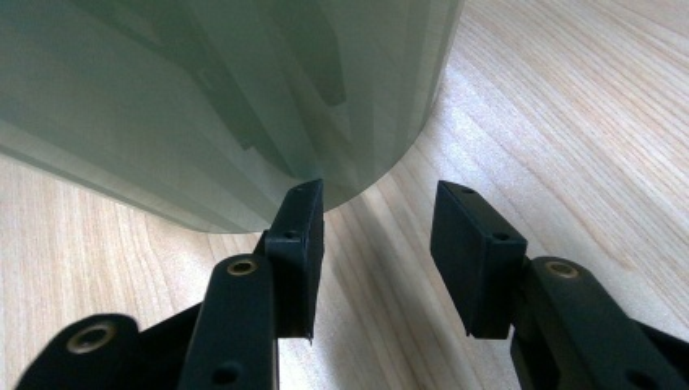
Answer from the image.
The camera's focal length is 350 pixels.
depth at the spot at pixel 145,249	13.5 centimetres
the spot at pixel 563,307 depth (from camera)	5.6 centimetres
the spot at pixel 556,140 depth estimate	13.0 centimetres
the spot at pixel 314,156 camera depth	8.8 centimetres
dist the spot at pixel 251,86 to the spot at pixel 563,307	6.4 centimetres
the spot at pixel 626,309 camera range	10.4 centimetres
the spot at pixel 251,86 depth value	6.3 centimetres
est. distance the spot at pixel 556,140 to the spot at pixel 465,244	7.8 centimetres
